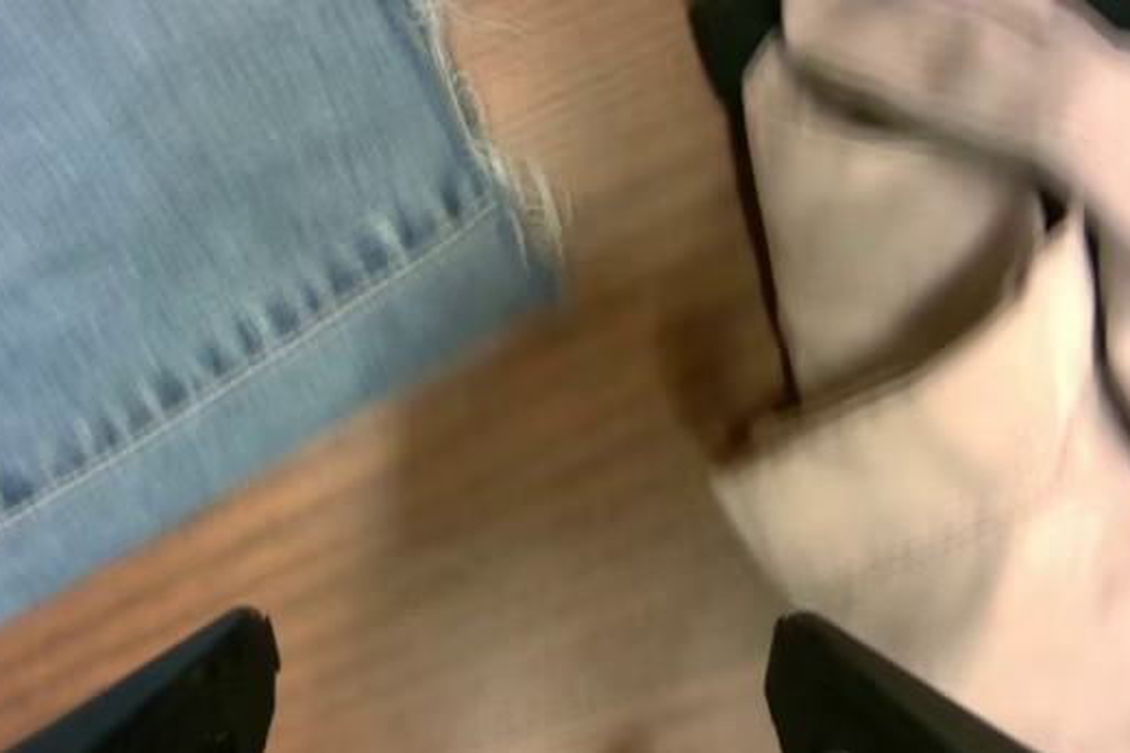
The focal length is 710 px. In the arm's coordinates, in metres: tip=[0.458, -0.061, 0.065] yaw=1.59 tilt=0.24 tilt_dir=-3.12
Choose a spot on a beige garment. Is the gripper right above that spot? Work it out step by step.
Beige garment: pixel (941, 501)
Going straight down, the gripper lands at: (521, 483)
Error right in the image ≈ 0.065 m
Error up in the image ≈ 0.015 m (measured in the arm's xy plane; from this camera angle, the point appears below the landing spot)
Image right, in the arm's axes = (cos(yaw), sin(yaw)) = (cos(1.59), sin(1.59)) = (-0.019, 1.000)
Image up, in the arm's axes = (-sin(yaw), cos(yaw)) = (-1.000, -0.019)
Move = error right * image right + error up * image up = 0.065 * (-0.019, 1.000) + 0.015 * (-1.000, -0.019) = (-0.016, 0.065) m
New position = tip + move = (0.458, -0.061) + (-0.016, 0.065) = (0.442, 0.004) m
Length of the move = sqrt((-0.016)^2 + 0.065^2) = 0.067 m
Lined up (within 0.02 m)? 0.067 >= 0.02, so no
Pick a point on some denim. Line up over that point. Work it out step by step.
Denim: pixel (181, 238)
Going straight down, the gripper lands at: (521, 483)
Error right in the image ≈ -0.076 m
Error up in the image ≈ 0.055 m
Image right, in the arm's axes = (cos(yaw), sin(yaw)) = (cos(1.59), sin(1.59)) = (-0.019, 1.000)
Image up, in the arm's axes = (-sin(yaw), cos(yaw)) = (-1.000, -0.019)
Move = error right * image right + error up * image up = -0.076 * (-0.019, 1.000) + 0.055 * (-1.000, -0.019) = (-0.054, -0.077) m
New position = tip + move = (0.458, -0.061) + (-0.054, -0.077) = (0.404, -0.138) m
Length of the move = sqrt((-0.054)^2 + (-0.077)^2) = 0.094 m
Lined up before the move (within 0.02 m)? 0.094 >= 0.02, so no
